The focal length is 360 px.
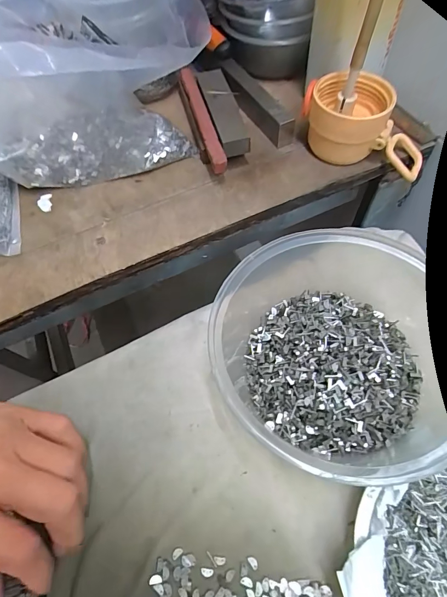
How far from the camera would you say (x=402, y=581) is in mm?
187

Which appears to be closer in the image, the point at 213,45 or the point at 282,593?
the point at 282,593

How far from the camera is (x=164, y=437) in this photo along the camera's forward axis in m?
0.234

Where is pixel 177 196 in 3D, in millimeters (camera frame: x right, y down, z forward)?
(-39, -87, 306)

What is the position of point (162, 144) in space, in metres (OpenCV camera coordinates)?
(-0.054, -0.137, 0.319)

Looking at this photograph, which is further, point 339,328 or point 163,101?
point 163,101

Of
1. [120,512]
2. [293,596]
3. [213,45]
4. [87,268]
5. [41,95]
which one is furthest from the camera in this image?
[213,45]

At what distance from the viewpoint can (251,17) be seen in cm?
32.3

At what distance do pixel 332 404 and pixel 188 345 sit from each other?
11.2cm

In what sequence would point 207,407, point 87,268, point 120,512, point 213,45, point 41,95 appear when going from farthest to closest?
point 213,45
point 41,95
point 87,268
point 207,407
point 120,512

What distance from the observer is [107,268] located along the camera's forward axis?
27.2 centimetres

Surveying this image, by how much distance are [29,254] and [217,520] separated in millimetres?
236

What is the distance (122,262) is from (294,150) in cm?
18.8

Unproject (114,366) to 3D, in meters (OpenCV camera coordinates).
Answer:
(-0.082, 0.051, 0.268)

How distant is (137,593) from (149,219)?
9.74 inches

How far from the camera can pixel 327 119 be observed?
283mm

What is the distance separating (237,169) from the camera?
12.67 inches

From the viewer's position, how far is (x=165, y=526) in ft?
0.680

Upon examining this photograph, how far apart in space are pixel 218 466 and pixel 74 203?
0.797 ft

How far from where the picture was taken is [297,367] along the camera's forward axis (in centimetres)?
22.3

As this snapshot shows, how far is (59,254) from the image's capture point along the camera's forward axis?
285 mm

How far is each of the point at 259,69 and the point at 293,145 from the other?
0.327 feet

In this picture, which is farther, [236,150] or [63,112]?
[63,112]
